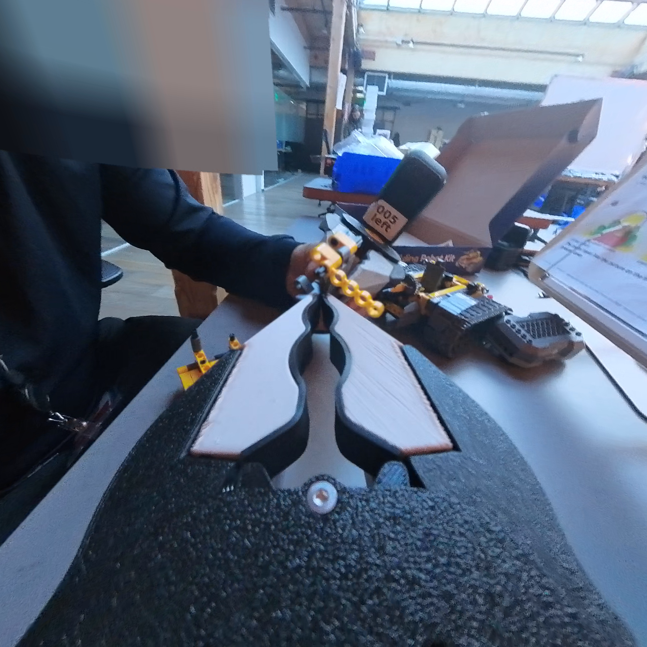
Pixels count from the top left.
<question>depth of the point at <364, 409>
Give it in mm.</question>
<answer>74 mm</answer>
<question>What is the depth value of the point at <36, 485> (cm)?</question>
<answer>26.3 cm</answer>
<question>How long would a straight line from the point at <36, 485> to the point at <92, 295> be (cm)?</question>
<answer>19.6 cm</answer>
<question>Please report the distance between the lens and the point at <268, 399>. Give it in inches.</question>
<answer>3.0 in</answer>
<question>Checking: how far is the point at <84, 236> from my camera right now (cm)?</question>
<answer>29.1 cm</answer>
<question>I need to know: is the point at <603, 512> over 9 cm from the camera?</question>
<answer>Yes</answer>
